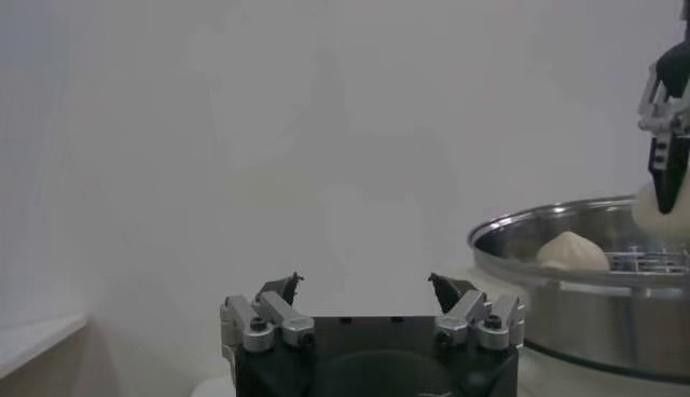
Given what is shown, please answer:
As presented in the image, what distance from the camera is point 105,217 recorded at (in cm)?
62.6

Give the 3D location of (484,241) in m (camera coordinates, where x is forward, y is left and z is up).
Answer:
(0.420, -0.164, -0.049)

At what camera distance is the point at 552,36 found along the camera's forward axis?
636 millimetres

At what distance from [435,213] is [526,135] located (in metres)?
0.225

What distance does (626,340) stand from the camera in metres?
0.249

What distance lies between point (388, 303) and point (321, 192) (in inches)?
10.01

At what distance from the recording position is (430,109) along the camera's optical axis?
64.4 centimetres

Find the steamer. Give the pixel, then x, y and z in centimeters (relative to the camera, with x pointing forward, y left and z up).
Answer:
(562, 313), at (27.3, -16.7, -8.8)

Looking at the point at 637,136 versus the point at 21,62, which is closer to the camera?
the point at 21,62

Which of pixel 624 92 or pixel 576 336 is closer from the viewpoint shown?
pixel 576 336

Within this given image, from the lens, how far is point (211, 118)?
618mm

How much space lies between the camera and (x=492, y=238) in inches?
16.86

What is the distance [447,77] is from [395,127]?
0.430 ft

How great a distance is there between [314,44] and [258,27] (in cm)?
9.9

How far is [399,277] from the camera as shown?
0.687 meters

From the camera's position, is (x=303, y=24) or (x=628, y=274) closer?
(x=628, y=274)

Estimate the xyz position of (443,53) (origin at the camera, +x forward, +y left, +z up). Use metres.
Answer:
(0.631, -0.173, 0.261)

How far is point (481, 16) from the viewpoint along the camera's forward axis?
624 mm
